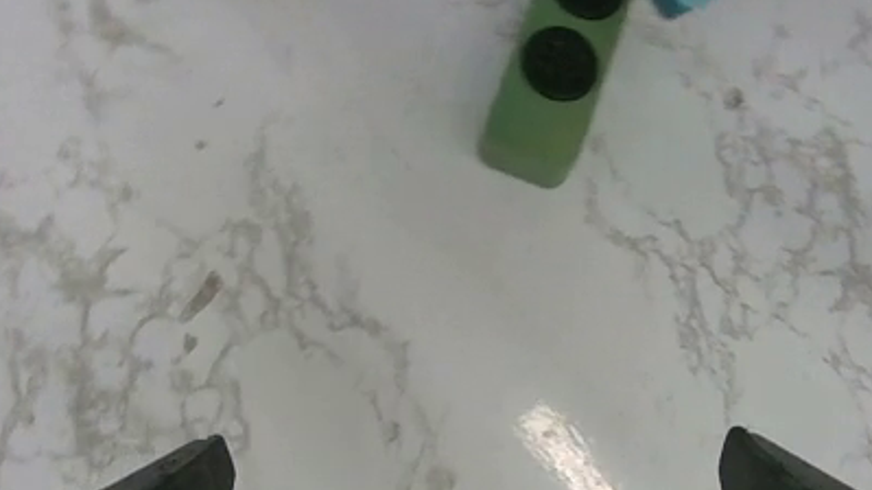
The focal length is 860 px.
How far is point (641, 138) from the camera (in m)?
0.429
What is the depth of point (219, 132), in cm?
39.6
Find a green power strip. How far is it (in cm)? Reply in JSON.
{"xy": [540, 117], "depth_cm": 39.2}
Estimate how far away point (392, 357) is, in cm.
39.2
